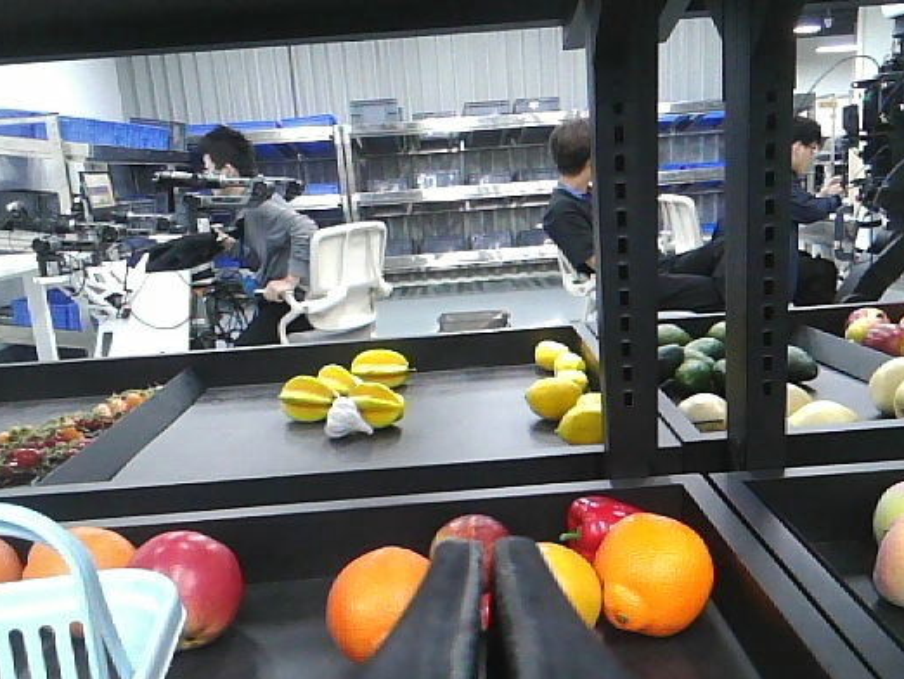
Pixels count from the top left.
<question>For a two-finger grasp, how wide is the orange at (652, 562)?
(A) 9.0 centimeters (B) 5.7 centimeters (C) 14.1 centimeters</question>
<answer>A</answer>
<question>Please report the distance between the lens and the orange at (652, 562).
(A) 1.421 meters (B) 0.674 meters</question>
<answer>B</answer>
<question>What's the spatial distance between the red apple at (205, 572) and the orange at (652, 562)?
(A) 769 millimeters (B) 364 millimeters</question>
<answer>B</answer>
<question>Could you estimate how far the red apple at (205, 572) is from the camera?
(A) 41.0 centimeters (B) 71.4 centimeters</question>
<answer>B</answer>
